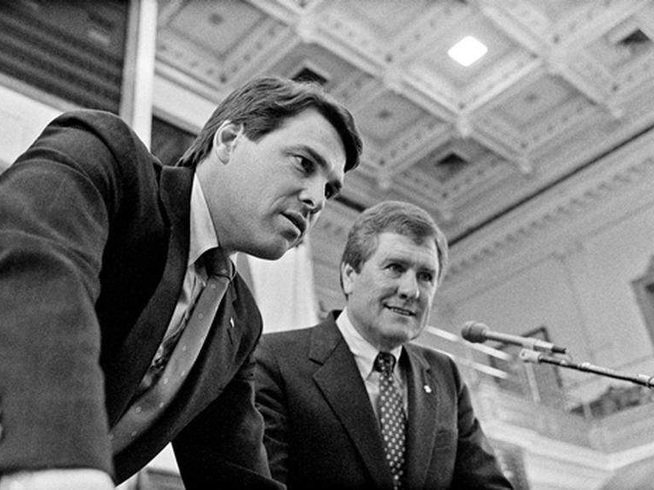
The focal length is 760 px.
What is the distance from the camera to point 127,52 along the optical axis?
12.1 feet

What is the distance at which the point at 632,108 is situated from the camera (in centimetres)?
951

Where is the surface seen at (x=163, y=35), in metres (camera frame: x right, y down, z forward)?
(-1.77, -2.26, 8.18)

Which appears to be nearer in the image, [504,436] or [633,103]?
[504,436]

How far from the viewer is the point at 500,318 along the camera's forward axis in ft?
36.5

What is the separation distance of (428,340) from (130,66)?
7831mm

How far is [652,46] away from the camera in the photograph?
348 inches

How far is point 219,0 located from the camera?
785 cm

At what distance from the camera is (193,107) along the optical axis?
17.2ft

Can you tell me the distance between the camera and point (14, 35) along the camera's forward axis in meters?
3.28

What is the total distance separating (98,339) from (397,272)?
135cm

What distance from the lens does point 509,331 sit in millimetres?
10847

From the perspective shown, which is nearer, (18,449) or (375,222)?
(18,449)

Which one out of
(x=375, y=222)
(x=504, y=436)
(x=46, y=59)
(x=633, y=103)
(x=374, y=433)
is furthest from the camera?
(x=633, y=103)

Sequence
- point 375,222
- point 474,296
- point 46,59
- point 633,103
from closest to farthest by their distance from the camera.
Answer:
point 375,222, point 46,59, point 633,103, point 474,296

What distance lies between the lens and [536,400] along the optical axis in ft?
28.6

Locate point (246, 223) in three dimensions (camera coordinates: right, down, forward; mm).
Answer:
(-119, -31, 1121)

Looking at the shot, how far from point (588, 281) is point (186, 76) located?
5891 millimetres

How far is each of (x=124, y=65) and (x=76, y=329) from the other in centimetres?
324

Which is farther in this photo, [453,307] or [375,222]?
[453,307]

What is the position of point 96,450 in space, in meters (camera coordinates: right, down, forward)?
(-0.17, 0.15, 0.56)

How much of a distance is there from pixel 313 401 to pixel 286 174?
2.48 ft

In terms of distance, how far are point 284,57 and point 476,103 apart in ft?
7.68
